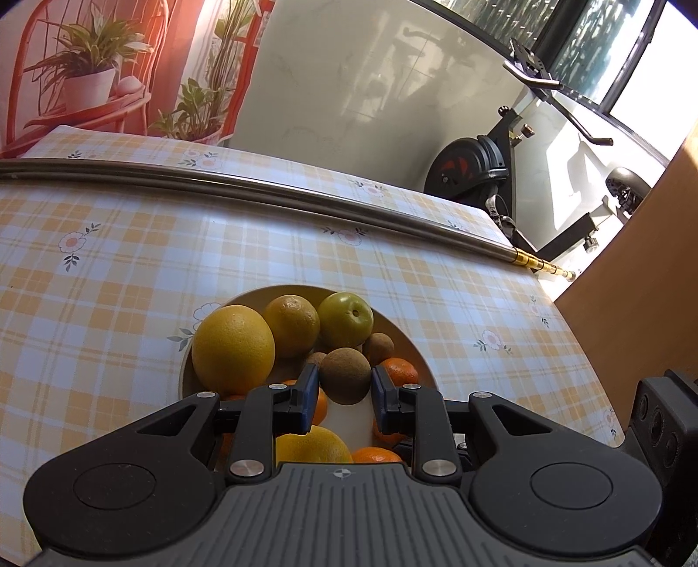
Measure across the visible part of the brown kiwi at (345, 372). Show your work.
Actual span ≈ 2.6 cm
Edge pixels: (345, 347), (345, 404)
Span in pixels = 404 - 347 = 57 px
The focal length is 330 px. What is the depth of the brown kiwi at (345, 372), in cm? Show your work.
Distance = focal length * actual span / span in pixels = 330 * 2.6 / 57 = 15.1 cm
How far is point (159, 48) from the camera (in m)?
0.528
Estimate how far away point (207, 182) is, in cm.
33.9
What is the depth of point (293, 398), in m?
0.106
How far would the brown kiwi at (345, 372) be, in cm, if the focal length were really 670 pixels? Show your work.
Distance = focal length * actual span / span in pixels = 670 * 2.6 / 57 = 30.6 cm
